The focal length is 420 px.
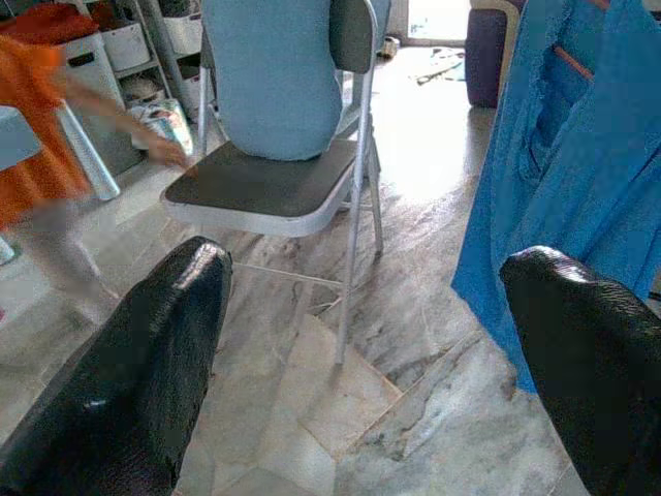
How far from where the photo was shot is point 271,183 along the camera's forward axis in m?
0.90

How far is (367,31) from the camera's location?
85.5 cm

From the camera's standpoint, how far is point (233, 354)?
3.464 feet

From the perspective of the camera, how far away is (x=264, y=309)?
117.0 cm

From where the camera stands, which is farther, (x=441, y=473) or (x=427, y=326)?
(x=427, y=326)

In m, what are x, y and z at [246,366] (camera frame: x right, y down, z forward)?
(-0.202, 0.302, 1.028)

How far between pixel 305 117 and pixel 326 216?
0.24 meters

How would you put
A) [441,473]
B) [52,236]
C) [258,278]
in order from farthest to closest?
[258,278]
[52,236]
[441,473]

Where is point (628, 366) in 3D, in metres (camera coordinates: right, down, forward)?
(0.046, 0.019, 0.065)

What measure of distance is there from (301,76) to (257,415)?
0.74 meters

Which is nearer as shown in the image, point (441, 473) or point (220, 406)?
point (441, 473)

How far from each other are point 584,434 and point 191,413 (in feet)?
0.24

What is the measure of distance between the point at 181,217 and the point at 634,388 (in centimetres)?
89.9

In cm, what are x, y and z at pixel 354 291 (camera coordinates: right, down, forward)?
(7.4, 13.9, 119.3)

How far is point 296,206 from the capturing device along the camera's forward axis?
82.1 cm

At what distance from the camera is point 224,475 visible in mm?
840

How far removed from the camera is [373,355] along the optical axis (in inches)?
40.24

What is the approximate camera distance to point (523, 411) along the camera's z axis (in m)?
0.89

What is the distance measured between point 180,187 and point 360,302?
55.8 centimetres

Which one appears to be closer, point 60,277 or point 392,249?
point 60,277

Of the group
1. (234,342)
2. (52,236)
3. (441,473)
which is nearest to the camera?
(441,473)

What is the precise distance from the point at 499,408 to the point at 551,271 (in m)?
0.94

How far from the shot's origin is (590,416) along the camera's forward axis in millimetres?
74
